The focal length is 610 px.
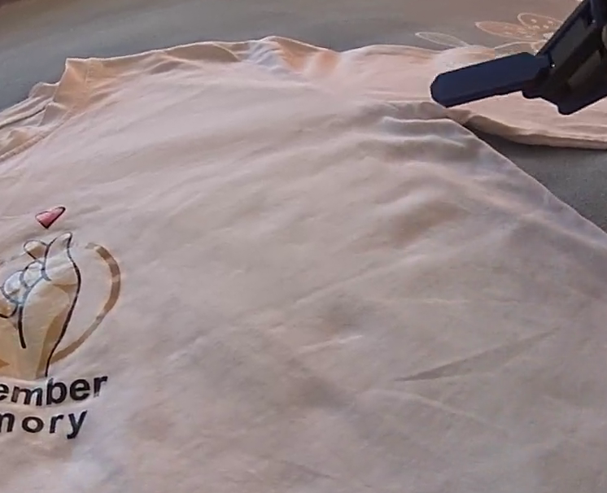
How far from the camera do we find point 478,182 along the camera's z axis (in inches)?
11.29

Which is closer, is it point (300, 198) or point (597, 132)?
point (300, 198)

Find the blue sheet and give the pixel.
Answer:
(115, 10)

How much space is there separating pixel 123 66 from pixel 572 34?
0.301 metres

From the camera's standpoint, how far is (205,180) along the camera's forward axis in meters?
0.291

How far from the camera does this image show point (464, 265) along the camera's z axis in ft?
0.788

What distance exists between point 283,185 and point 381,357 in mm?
112

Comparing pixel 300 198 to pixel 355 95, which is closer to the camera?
pixel 300 198

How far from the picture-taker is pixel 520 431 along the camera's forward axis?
178mm

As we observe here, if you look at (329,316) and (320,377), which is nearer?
(320,377)

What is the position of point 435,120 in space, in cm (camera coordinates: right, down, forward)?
(7.1, -7.0, 32.0)

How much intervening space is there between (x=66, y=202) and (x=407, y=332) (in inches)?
6.98

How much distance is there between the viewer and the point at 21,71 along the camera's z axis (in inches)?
17.74

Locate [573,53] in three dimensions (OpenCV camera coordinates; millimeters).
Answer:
(122, -92, 249)

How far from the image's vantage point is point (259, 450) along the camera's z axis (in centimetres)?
17.3

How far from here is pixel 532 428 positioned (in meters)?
0.179

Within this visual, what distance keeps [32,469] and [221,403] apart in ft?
0.212

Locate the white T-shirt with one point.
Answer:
[262,301]

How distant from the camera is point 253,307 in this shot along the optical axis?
0.220 meters
